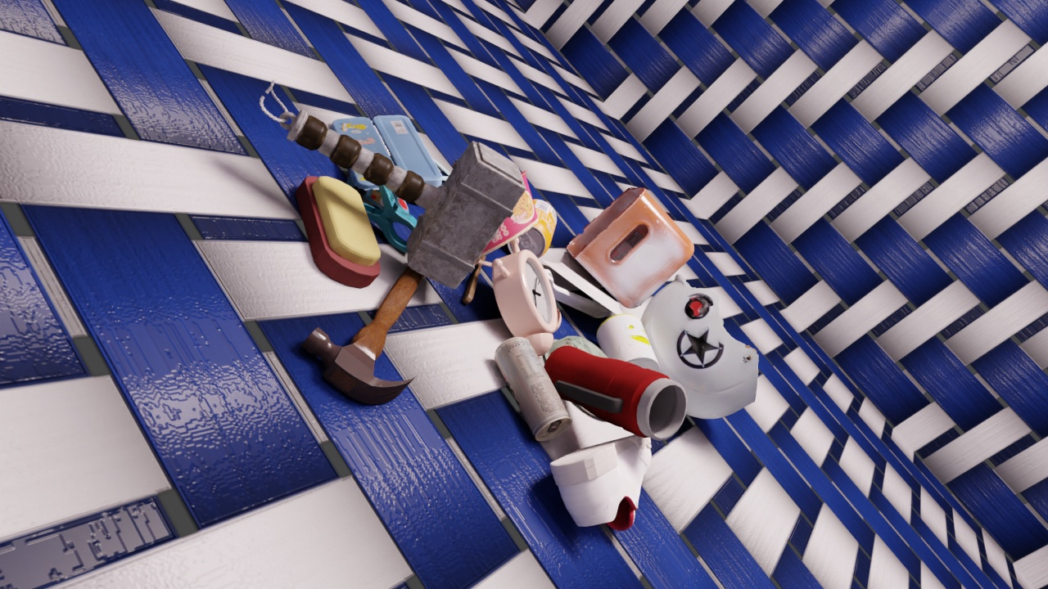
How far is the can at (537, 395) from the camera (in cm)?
98.4
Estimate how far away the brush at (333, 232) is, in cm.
93.9
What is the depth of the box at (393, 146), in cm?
111.7
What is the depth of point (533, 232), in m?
1.317
